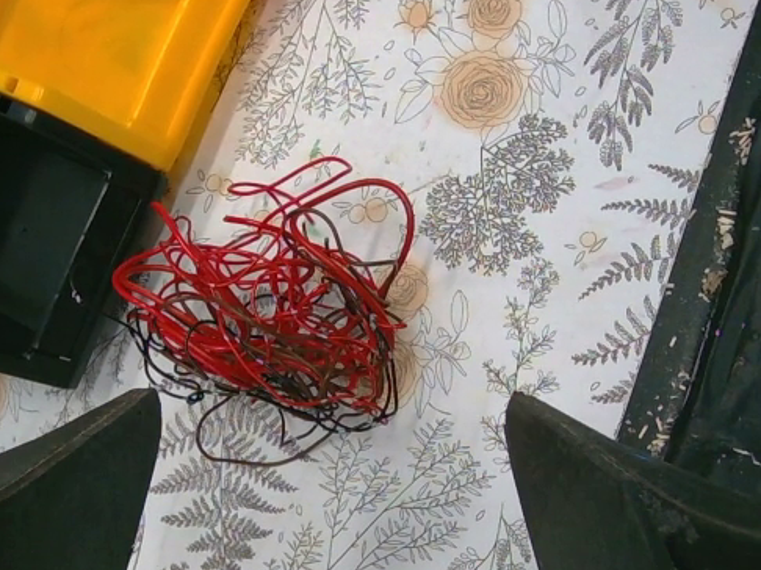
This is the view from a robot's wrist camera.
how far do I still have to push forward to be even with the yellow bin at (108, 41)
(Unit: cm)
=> 27.2 centimeters
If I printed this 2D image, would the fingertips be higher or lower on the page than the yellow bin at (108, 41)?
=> Lower
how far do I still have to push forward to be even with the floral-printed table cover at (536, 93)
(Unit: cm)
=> 19.7 centimeters
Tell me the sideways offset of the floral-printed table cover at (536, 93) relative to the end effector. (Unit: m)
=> Right by 0.096 meters
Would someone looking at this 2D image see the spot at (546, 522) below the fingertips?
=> Yes
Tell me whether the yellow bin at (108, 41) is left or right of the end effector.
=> Left
